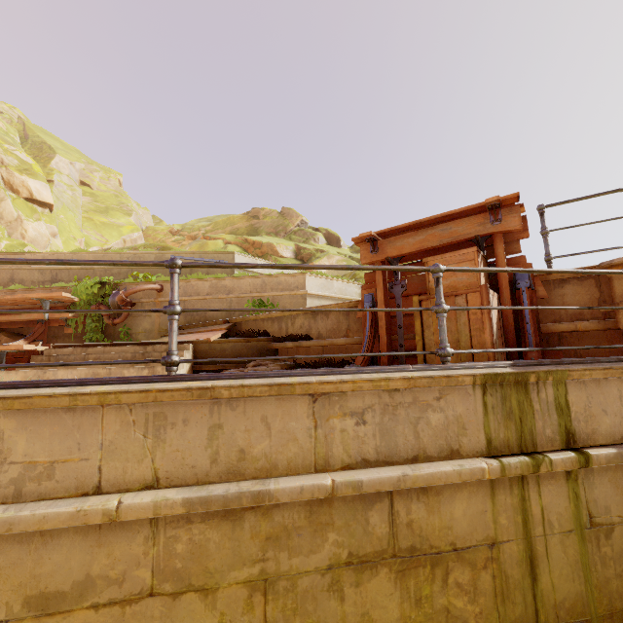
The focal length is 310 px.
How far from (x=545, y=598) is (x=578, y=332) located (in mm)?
2839

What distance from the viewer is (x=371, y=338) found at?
5.00 metres

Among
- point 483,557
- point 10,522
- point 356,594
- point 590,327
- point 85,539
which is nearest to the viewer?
point 10,522

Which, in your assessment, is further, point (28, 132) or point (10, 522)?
point (28, 132)

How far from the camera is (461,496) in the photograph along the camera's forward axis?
2359 mm

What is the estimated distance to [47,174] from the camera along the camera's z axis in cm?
1805

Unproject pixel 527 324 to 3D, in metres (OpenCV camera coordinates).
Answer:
(2.63, 0.16, 3.79)

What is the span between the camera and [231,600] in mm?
2004

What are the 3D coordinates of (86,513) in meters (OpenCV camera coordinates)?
(-1.33, 1.19, 1.83)

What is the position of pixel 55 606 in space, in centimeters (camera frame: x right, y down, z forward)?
(-151, 175, 185)

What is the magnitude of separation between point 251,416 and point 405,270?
66.8 inches

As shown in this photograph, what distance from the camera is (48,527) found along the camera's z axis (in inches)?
70.5

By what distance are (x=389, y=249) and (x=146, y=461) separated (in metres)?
4.10

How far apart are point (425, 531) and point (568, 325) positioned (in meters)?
3.08

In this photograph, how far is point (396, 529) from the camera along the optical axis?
88.4 inches

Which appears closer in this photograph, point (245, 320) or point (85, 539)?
point (85, 539)

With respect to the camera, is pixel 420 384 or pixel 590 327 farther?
pixel 590 327

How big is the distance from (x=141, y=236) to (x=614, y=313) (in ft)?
80.0

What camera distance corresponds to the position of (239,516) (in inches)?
82.0

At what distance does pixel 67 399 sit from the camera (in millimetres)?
1991

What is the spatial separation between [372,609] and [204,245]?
19557 mm

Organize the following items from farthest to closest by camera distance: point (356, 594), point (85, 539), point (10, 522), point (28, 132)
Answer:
point (28, 132) > point (356, 594) > point (85, 539) > point (10, 522)

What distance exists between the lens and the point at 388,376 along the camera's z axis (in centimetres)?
236
